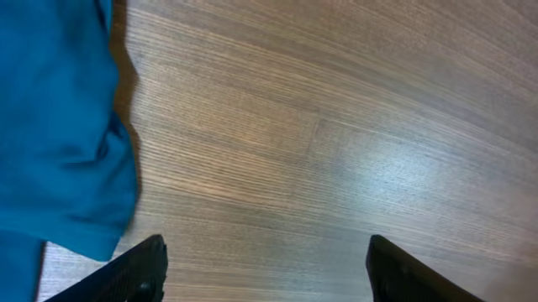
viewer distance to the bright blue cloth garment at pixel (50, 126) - 180 millimeters
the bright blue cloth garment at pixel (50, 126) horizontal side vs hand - Left
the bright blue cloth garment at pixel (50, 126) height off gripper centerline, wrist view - 8 millimeters up
